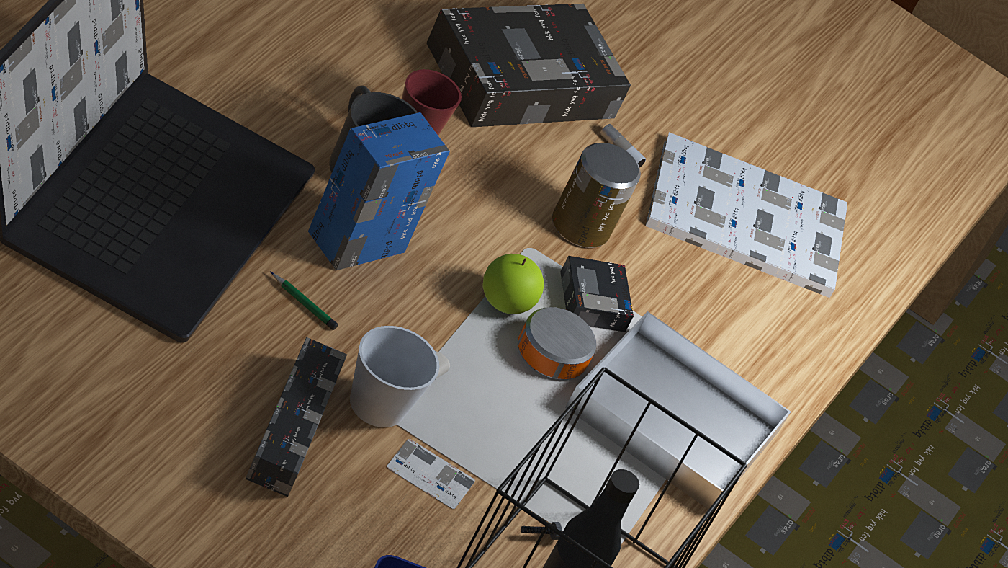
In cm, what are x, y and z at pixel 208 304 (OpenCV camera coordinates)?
(-32.1, 2.2, 318.4)

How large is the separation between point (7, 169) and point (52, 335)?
18.6cm

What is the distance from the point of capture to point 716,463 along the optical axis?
10.787 feet

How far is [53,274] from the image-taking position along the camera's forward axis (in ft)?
10.35

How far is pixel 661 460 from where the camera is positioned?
10.626 feet

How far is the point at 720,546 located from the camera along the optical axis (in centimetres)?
430.9

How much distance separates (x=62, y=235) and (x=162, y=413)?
0.25 meters

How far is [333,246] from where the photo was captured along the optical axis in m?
3.30

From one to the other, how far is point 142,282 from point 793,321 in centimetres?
80.8

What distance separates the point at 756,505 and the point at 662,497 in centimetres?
130.1

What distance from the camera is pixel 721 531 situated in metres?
3.22

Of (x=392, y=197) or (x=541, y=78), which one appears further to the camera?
(x=541, y=78)

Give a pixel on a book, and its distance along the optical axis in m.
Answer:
(748, 215), 3.583 m

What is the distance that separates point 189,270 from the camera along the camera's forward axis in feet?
10.53

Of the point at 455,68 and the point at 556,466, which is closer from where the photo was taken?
the point at 556,466

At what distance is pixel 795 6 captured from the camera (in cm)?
393.9

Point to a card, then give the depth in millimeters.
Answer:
(430,473), 3138 millimeters

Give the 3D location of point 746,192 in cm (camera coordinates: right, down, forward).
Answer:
(29.9, -11.3, 361.2)
